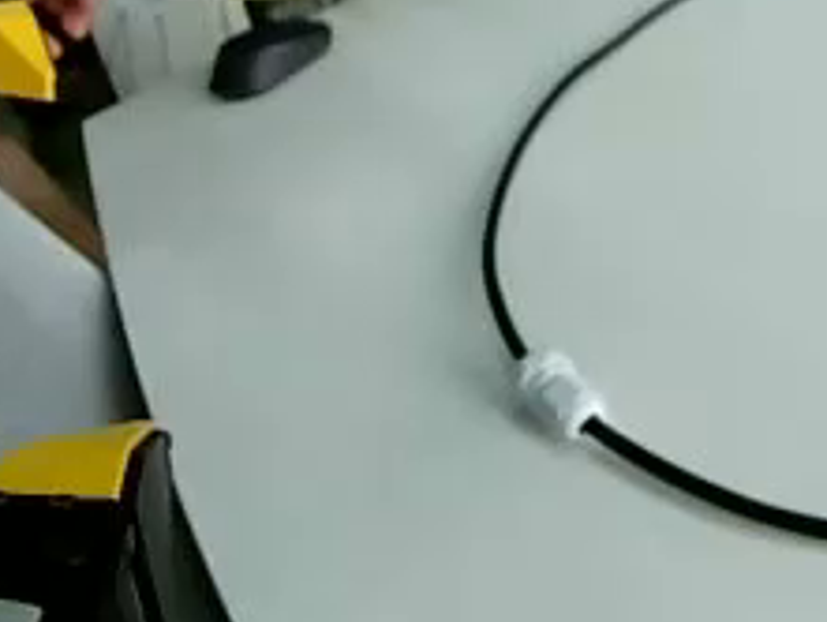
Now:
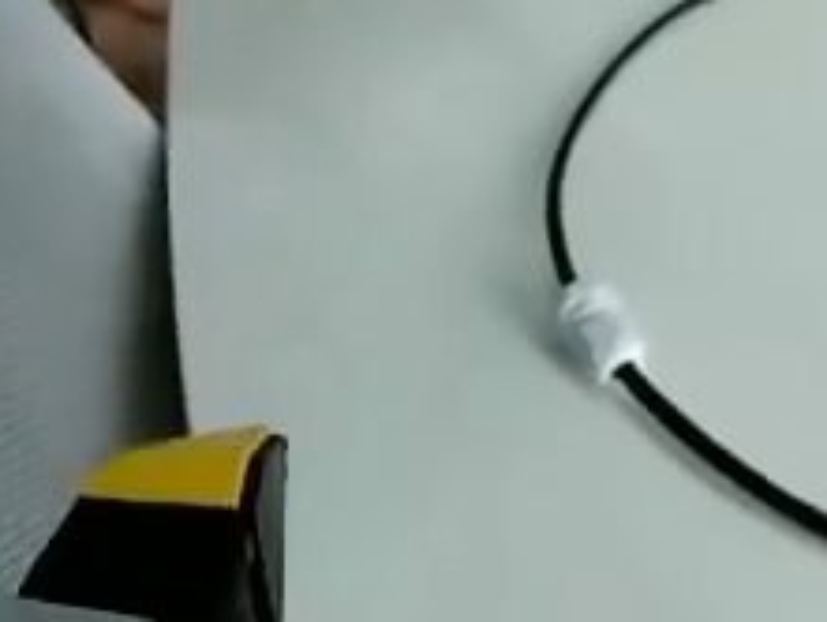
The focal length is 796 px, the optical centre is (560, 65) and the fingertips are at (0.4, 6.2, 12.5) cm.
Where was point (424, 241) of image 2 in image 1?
[376, 338]
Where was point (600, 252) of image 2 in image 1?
[544, 319]
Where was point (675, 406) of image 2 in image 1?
[645, 449]
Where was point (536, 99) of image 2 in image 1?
[455, 183]
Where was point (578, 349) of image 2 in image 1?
[542, 413]
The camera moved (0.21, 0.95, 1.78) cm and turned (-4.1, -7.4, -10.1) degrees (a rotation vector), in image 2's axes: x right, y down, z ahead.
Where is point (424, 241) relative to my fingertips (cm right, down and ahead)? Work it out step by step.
Match in image 1: (376, 338)
Lens distortion: too large to triangulate
Depth by eye ≈ 28.7 cm
Right of the camera ≈ -5.0 cm
Down from the camera ≈ 6.5 cm
Offset = (right, down, depth) − fingertips = (-5.0, 6.5, 28.7) − (0.4, 6.2, 12.5) = (-5.4, 0.3, 16.2) cm
Would the fingertips close on that exact spot? no
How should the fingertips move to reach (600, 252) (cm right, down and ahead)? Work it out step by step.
Match in image 1: (544, 319)
Lens distortion: too large to triangulate
Depth by eye ≈ 27.5 cm
Right of the camera = (x − centre x) × depth ÷ focal length = (600 − 560) × 27.5 ÷ 796 = 1.4 cm
Down from the camera = (y − centre y) × depth ÷ focal length = (252 − 65) × 27.5 ÷ 796 = 6.5 cm
Offset = (right, down, depth) − fingertips = (1.4, 6.5, 27.5) − (0.4, 6.2, 12.5) = (1.0, 0.3, 15.0) cm
Would the fingertips close on that exact spot? no
